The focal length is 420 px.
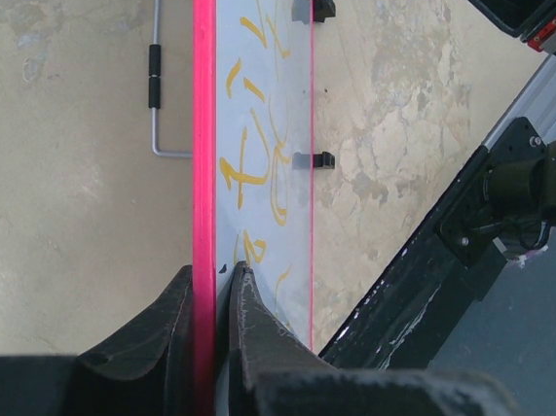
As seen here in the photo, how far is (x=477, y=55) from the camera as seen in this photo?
0.528m

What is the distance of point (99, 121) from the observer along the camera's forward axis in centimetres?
33.6

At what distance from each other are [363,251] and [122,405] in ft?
1.378

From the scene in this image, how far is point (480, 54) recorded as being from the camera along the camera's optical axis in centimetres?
53.0

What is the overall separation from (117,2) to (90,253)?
0.215m

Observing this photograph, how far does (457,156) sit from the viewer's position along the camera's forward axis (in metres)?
0.513

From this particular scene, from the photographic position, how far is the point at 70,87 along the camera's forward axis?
326 millimetres

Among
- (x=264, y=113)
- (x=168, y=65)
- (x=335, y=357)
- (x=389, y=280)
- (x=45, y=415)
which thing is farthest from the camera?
(x=389, y=280)

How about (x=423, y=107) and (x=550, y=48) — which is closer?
(x=550, y=48)

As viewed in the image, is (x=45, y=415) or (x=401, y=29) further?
(x=401, y=29)

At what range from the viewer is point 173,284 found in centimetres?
11.7

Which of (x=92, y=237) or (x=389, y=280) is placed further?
(x=389, y=280)

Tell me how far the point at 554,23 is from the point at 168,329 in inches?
8.19

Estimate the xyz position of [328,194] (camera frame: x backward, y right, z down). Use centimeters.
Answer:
(-43.4, 5.0, -1.3)

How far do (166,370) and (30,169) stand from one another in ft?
0.992

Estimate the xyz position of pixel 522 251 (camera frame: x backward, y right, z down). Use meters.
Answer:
(-0.541, 0.298, 0.053)

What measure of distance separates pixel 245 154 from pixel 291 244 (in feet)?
0.370

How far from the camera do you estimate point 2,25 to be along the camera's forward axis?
305 mm

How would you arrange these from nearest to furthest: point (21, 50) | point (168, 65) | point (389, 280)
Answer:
point (21, 50) < point (168, 65) < point (389, 280)

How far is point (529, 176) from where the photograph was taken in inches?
17.99

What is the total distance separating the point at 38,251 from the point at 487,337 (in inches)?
19.73

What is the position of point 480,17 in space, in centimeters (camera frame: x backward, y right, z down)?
(-53.2, 24.6, -23.4)

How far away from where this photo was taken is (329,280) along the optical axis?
435 mm
